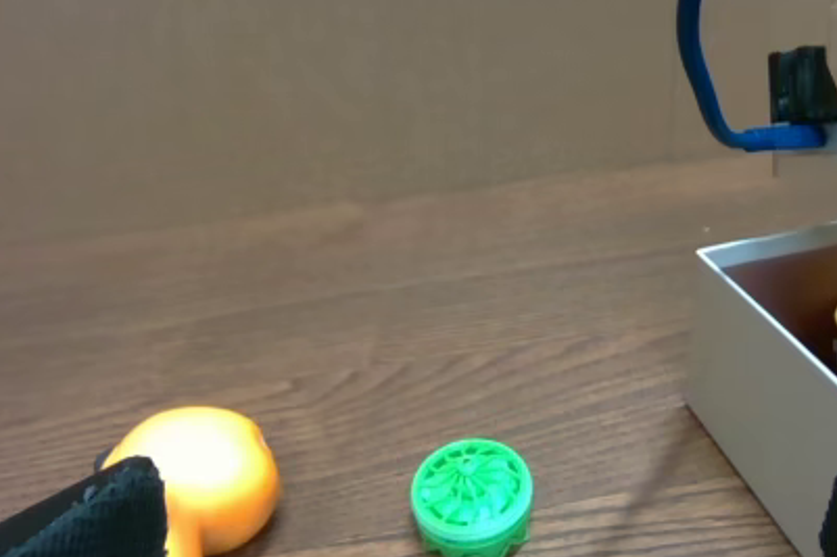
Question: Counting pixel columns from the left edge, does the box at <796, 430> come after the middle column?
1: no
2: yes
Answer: 2

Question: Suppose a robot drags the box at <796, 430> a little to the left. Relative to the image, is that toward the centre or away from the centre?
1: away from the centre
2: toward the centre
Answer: 2

